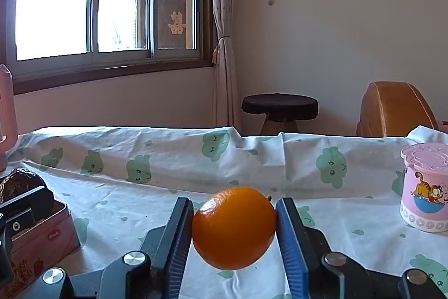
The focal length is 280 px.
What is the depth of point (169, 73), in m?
1.96
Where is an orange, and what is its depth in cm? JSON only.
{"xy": [232, 229], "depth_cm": 10.7}
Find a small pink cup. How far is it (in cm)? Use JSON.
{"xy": [439, 171], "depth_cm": 23.8}
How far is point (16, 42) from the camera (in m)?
0.96
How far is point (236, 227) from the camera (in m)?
0.11
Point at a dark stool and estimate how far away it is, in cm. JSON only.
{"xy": [283, 110], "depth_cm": 201.9}
